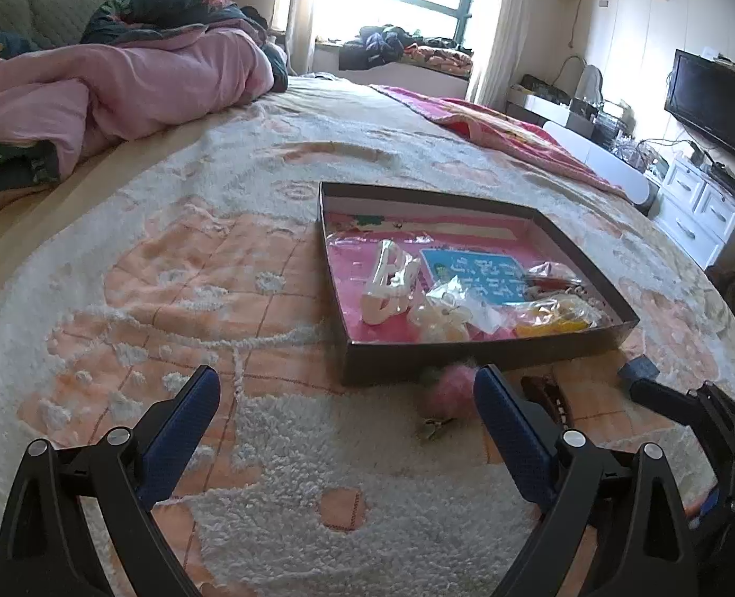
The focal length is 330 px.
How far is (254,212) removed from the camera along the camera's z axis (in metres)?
0.330

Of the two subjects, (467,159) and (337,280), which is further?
(467,159)

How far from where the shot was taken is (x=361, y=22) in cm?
222.2

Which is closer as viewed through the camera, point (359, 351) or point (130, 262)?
point (359, 351)

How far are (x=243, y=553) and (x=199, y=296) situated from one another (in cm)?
18.0

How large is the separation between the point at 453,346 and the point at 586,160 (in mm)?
2259

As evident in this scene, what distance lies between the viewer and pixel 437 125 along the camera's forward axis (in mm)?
855

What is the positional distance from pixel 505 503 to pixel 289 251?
10.26 inches

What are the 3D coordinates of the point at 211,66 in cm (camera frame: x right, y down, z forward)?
(-33.4, -50.8, 52.0)

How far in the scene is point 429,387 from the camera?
0.585ft

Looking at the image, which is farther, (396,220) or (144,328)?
(396,220)

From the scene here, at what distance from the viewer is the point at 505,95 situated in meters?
2.376

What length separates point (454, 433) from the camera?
6.96 inches

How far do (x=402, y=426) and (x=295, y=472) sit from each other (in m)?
0.066

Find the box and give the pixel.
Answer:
(478,363)

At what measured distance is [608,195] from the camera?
0.833 meters

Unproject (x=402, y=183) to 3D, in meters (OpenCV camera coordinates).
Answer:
(0.054, -0.169, 0.463)

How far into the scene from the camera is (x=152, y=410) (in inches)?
2.94
